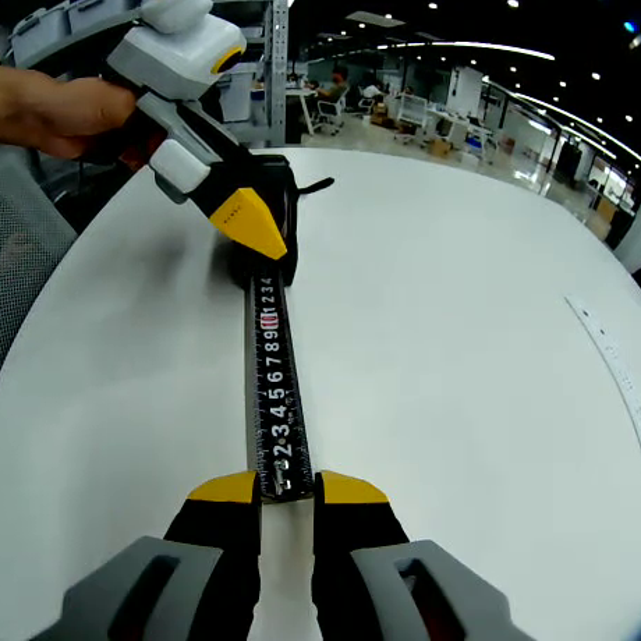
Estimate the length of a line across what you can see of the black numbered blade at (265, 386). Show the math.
Real size ≈ 2.4 cm
Endpoints: (247, 390), (297, 382)
Apparent size = √((297 − 247)² + (390 − 382)²) = 51 px
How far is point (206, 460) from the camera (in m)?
0.134
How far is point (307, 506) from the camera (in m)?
0.120
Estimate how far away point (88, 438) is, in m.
0.133
